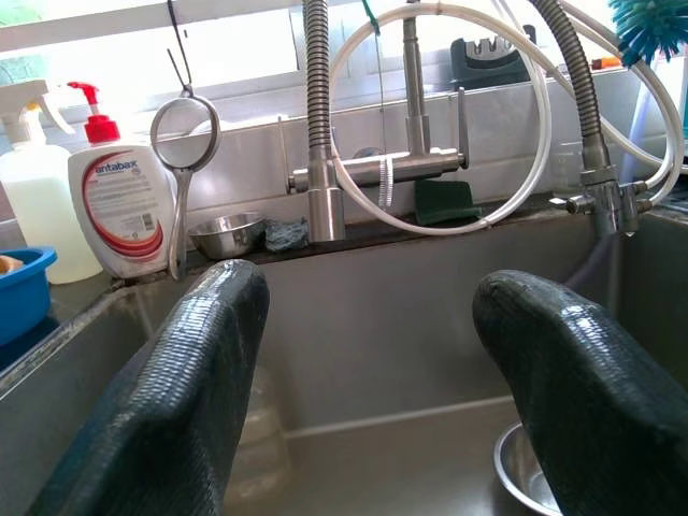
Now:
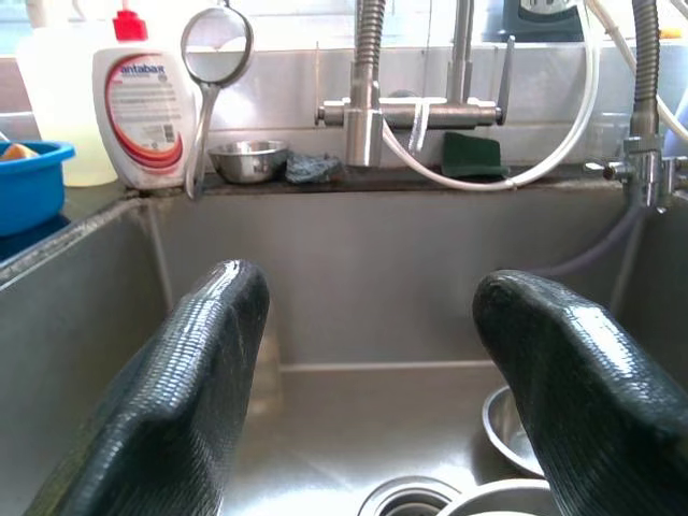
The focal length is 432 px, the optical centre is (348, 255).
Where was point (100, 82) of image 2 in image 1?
[77, 184]
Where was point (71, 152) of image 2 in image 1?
[54, 256]
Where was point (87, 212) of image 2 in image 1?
[74, 311]
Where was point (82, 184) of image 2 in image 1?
[67, 280]
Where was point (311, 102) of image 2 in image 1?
[281, 172]
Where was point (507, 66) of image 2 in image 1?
[462, 114]
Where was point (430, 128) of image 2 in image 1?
[398, 181]
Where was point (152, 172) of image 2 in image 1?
[135, 260]
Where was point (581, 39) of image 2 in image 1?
[527, 78]
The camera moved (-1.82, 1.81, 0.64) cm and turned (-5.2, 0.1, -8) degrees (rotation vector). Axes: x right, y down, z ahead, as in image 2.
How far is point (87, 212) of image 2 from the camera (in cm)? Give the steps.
Match in image 1: (74, 311)
Lens distortion: small
Without the rotation = (74, 311) rotated by (5.2, -0.1, 8) degrees = (72, 233)
Disparity in y = 233 - 212 = 21 px
Pixels from centre = 233 - 255 = -22 px
Depth = (focal length * move down - pixels from centre * move ahead) / disparity = (432 * 1.81 - (-22) * 0.64) / 21 = (781.92 - (-14.08)) / 21 = 796 / 21 = 37.9 cm
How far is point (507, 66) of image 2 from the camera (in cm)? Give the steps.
Match in image 1: (462, 114)
Lens distortion: small
Without the rotation = (462, 114) rotated by (5.2, -0.1, 8) degrees = (487, 87)
Disparity in y = 87 - 66 = 21 px
Pixels from centre = 87 - 255 = -168 px
Depth = (focal length * move down - pixels from centre * move ahead) / disparity = (432 * 1.81 - (-168) * 0.64) / 21 = (781.92 - (-107.52)) / 21 = 889.44 / 21 = 42.4 cm
